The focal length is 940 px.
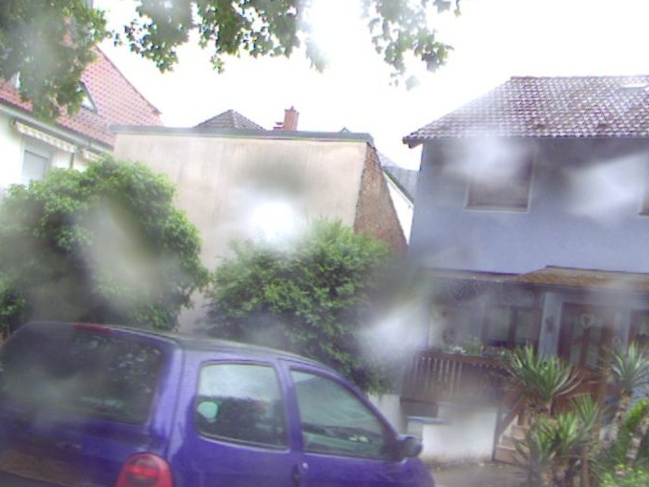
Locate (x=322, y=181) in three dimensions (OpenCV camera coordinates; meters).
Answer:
(-0.04, -1.32, 21.68)

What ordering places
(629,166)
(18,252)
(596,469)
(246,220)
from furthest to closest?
(246,220)
(18,252)
(629,166)
(596,469)

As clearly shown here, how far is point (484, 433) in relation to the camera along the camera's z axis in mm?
14853

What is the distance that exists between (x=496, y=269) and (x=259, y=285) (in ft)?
15.2

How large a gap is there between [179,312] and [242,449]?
46.7 feet

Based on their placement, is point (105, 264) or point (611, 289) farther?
point (105, 264)

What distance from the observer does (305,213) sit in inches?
856

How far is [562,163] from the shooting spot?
18015 mm

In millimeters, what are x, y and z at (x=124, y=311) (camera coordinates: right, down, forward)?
(-3853, 1276, 18400)

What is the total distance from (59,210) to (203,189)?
5.91 meters

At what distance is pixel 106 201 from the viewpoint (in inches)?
696

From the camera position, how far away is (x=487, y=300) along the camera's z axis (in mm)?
20016

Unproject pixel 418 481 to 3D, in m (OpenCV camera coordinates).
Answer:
(0.63, 1.53, 6.14)

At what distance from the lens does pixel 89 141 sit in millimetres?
29725

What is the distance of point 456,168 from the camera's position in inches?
758

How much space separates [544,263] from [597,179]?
1.78 m

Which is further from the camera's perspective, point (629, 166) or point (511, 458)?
point (629, 166)

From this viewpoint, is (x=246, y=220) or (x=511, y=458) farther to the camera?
(x=246, y=220)

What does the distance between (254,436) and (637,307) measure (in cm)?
1325

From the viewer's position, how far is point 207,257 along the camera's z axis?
2271cm

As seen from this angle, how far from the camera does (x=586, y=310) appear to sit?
1741 centimetres

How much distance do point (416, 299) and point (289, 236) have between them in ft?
9.58

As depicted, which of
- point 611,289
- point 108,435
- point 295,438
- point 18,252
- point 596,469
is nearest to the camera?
point 108,435
